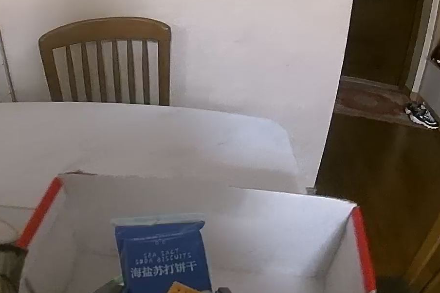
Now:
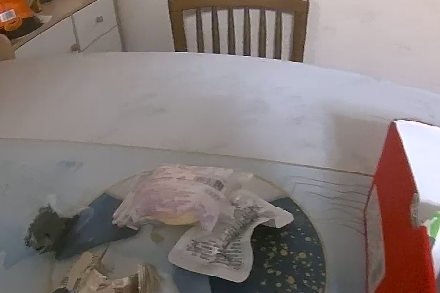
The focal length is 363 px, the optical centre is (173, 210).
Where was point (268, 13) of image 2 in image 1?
[135, 43]
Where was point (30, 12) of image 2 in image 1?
out of view
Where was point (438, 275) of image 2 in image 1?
out of view
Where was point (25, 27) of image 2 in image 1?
out of view
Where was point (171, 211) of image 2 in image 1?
out of view
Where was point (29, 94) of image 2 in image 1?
out of view
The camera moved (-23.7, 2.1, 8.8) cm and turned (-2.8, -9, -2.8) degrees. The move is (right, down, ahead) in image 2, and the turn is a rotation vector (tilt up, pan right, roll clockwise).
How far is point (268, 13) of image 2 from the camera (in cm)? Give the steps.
Same point in image 1: (135, 43)
Lens distortion: too large to triangulate
Depth ≈ 106.0 cm
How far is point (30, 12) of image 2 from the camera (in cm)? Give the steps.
Same point in image 1: out of view, so can't triangulate
Depth ≈ 76.9 cm
